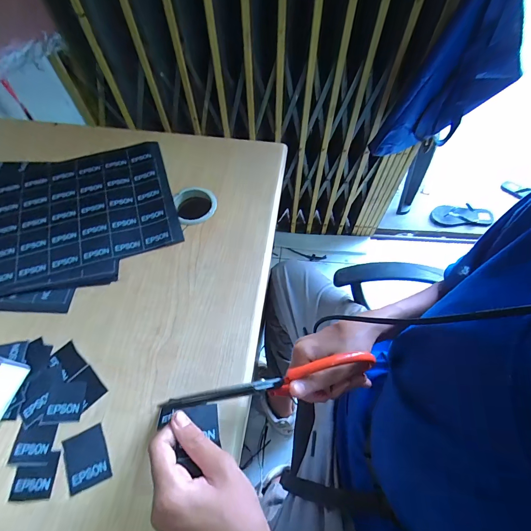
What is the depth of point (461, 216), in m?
1.297
